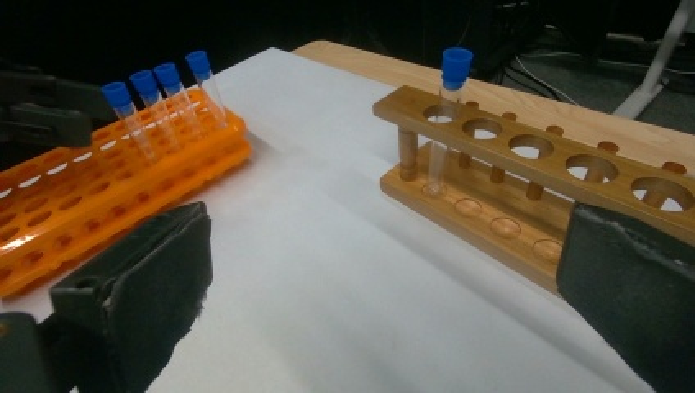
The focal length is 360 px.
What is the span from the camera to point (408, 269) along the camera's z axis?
25.0 centimetres

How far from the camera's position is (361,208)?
11.75 inches

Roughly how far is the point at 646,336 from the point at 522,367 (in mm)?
151

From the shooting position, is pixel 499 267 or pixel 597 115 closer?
pixel 499 267

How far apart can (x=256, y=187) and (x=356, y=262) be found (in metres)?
0.134

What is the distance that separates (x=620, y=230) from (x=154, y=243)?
0.090 metres

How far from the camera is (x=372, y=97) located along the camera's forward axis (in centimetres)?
43.0

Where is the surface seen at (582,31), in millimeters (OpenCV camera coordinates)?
(964, -672, 1445)

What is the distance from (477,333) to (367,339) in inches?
2.58

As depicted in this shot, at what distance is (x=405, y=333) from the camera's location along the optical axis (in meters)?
0.217

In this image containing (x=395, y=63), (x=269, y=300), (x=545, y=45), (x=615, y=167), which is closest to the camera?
(x=615, y=167)

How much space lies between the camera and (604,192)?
0.542ft

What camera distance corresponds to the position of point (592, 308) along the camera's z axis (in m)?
0.077

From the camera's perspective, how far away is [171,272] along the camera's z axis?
70 mm

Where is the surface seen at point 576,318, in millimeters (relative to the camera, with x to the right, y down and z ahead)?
(135, 72, 208)

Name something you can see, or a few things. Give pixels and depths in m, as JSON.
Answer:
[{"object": "wooden rack", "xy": [525, 176], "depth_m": 0.188}]

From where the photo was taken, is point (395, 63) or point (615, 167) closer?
point (615, 167)

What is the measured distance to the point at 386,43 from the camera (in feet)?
5.160
